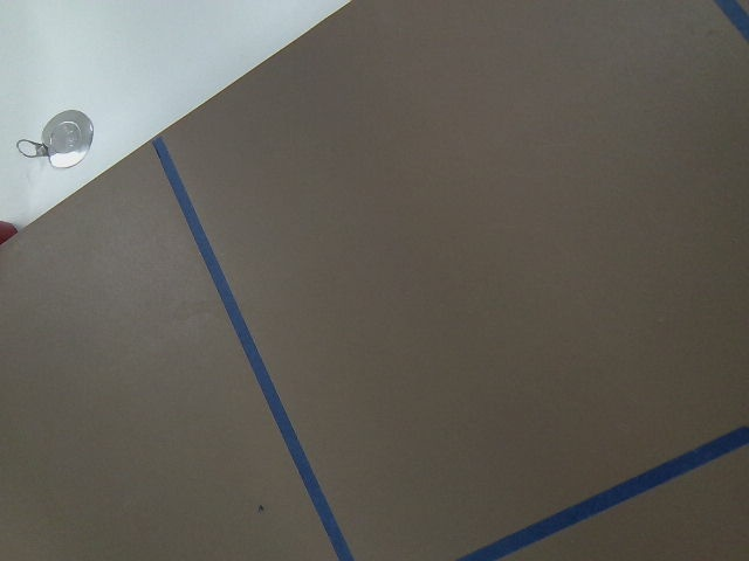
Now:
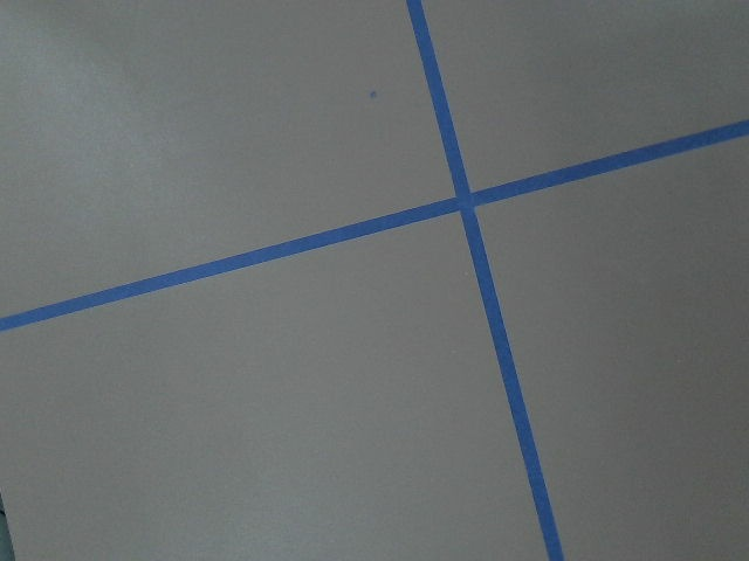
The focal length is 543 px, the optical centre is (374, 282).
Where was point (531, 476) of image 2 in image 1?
out of view
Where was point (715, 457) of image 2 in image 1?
out of view
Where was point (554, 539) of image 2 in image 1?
out of view
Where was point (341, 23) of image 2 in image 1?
[222, 438]
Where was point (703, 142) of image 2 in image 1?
[588, 506]
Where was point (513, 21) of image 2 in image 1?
[372, 410]
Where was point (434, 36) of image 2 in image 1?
[305, 437]
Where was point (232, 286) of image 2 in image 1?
out of view
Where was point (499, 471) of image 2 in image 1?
out of view
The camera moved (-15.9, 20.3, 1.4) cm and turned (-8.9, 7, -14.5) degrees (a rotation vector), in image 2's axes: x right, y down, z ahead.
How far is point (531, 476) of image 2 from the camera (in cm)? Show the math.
In image 1: out of view, so can't triangulate
Depth ≈ 37.0 cm
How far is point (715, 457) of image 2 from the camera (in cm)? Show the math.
In image 1: out of view, so can't triangulate
Depth ≈ 35.6 cm
